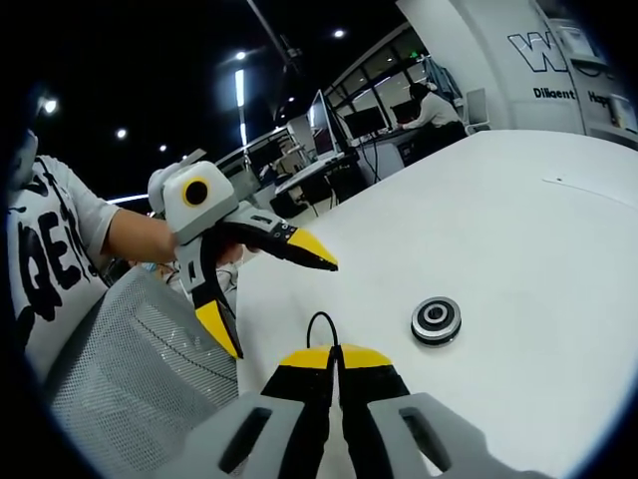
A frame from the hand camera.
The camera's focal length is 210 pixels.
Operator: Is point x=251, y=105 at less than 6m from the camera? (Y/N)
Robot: Y
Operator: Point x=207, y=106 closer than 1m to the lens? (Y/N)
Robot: N
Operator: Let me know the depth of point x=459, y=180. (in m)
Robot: 0.38m
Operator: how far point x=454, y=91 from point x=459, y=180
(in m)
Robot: 2.06m
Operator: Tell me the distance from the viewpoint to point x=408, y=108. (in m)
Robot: 2.39m
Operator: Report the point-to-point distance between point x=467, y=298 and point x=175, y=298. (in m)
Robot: 0.37m
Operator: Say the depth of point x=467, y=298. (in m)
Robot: 0.16m
